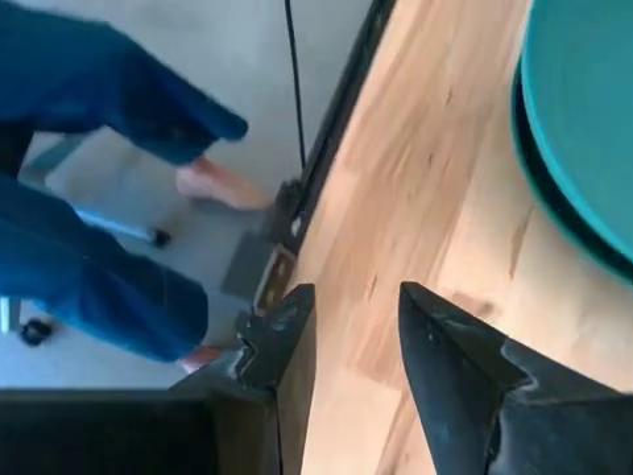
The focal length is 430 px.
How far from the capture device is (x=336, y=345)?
28.8cm

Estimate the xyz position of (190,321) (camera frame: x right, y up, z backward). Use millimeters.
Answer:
(-237, -157, -811)

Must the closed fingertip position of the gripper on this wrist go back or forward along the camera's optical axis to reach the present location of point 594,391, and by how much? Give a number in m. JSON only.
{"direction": "back", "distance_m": 0.050}

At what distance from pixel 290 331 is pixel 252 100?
1069 millimetres

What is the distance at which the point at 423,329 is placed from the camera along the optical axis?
87mm

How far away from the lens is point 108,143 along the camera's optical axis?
1104mm

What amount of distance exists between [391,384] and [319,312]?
0.07 m

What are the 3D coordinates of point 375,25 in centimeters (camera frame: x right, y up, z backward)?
(4.8, 17.2, -34.8)

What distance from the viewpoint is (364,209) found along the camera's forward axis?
0.31 metres

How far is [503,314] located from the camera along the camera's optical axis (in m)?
0.28

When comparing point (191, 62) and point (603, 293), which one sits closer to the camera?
point (603, 293)

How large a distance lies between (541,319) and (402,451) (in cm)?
12.0

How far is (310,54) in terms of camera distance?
1.09m

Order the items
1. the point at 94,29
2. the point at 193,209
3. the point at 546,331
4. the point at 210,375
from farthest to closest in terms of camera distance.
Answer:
the point at 193,209 → the point at 94,29 → the point at 546,331 → the point at 210,375

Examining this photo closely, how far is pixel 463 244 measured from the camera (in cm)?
29.2

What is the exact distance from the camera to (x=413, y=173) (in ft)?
1.02

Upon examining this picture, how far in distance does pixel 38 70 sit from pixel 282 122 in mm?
531

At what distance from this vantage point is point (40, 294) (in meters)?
0.67

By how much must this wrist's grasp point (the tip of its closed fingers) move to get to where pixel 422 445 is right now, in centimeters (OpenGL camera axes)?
(5.6, -11.0, -15.6)

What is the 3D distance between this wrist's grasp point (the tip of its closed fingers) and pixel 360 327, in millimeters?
185

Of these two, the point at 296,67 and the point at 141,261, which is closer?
the point at 141,261

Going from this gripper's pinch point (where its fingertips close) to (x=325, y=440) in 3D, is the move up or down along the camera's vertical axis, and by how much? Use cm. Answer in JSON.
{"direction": "down", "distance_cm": 11.1}

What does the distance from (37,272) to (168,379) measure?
0.38 meters

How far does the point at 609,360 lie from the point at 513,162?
0.14 m

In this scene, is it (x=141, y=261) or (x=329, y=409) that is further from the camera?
(x=141, y=261)

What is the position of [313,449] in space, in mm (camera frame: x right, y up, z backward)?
(-2, -135, -274)

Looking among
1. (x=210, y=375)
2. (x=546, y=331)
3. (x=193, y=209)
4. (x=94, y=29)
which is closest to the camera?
(x=210, y=375)
